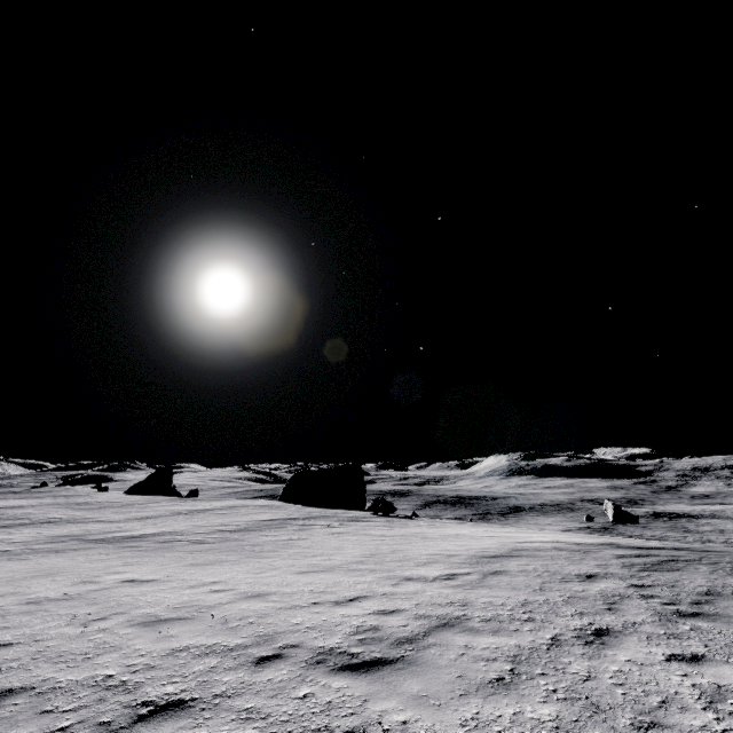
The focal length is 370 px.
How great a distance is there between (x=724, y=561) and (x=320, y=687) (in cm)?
1305

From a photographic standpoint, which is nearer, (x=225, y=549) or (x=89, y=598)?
(x=89, y=598)

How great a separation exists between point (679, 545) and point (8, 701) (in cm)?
2287

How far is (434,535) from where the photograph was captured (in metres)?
17.7

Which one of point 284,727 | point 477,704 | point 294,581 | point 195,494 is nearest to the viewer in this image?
point 284,727

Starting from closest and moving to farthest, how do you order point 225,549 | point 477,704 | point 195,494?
1. point 477,704
2. point 225,549
3. point 195,494

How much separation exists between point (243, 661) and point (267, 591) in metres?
3.40

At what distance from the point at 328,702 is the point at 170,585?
7.03 meters

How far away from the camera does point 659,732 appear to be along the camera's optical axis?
3217mm

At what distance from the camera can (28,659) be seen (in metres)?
5.16

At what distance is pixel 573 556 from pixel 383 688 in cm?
1010

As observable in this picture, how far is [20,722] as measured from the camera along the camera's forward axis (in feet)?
12.1

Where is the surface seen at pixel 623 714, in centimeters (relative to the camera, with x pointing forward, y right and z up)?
(347, 244, -330)

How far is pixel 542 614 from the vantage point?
243 inches

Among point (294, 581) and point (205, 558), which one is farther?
point (205, 558)

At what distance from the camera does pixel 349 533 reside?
61.9 feet

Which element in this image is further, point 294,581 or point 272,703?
point 294,581

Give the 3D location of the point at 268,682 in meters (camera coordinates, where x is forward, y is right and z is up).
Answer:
(4.25, -1.14, -3.66)

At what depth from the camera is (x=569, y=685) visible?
13.0 feet

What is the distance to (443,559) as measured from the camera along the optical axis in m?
11.2

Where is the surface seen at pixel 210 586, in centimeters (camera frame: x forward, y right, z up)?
(864, -369, -520)

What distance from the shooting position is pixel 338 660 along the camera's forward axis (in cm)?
471

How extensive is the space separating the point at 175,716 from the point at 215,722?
47cm
